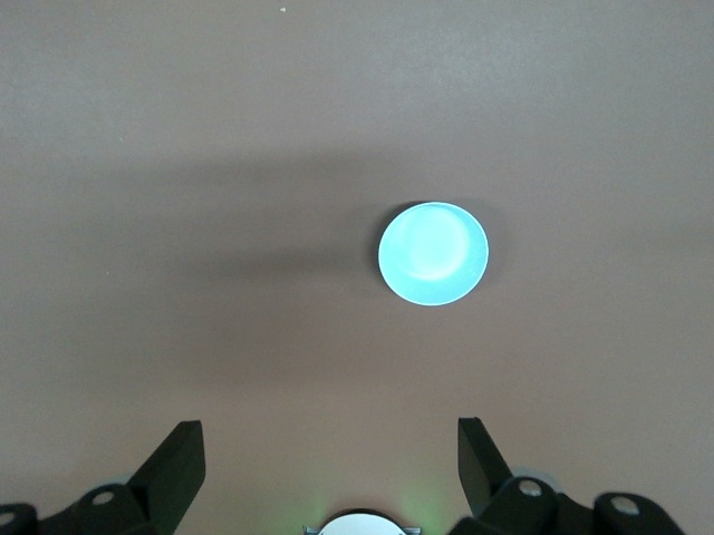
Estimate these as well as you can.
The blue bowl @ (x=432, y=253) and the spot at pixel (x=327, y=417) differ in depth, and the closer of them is the blue bowl @ (x=432, y=253).
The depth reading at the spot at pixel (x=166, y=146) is 48.9 cm.
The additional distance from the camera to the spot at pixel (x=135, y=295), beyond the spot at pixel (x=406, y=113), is 9.1 cm.
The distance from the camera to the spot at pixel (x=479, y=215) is 50.3 cm.
